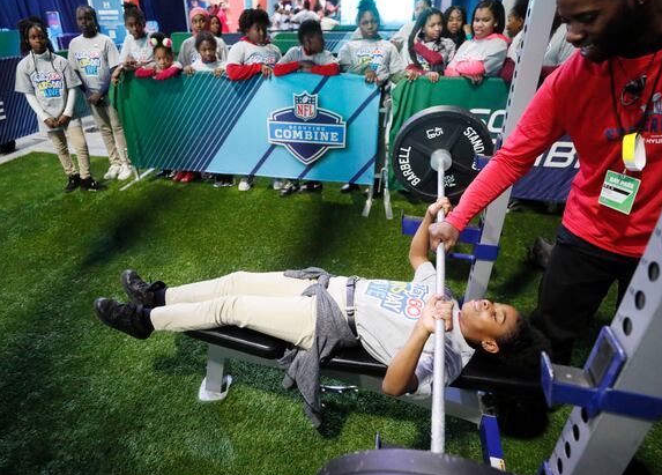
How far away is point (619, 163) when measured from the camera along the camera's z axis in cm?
119

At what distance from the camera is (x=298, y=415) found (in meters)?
1.92

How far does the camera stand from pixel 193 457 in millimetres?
1739

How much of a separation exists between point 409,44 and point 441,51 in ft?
1.06

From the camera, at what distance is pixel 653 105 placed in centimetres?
108

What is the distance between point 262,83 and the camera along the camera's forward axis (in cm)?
373

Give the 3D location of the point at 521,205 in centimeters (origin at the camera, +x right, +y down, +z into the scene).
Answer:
(174, -30, 382)

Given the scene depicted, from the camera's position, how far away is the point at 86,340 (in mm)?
2335

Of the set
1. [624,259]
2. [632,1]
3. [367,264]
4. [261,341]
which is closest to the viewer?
[632,1]

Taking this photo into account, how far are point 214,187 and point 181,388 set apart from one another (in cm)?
263

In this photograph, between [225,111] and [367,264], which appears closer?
[367,264]

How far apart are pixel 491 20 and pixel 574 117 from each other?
109 inches

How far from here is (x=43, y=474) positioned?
168 centimetres

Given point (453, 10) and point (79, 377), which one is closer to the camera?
point (79, 377)

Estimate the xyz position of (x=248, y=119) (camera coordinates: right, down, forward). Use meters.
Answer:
(-0.77, -1.11, 3.89)

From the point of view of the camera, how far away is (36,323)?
246 centimetres

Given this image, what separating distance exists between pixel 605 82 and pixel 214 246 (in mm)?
2730

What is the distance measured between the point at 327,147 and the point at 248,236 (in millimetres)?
1119

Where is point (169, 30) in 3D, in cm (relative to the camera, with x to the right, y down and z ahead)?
(-569, -727, 1449)

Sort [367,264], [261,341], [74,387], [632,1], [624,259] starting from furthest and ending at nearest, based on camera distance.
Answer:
[367,264] → [74,387] → [261,341] → [624,259] → [632,1]

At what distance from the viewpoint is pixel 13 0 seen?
1114 centimetres

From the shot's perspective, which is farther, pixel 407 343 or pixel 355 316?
pixel 355 316

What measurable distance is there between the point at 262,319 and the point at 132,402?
2.78 ft
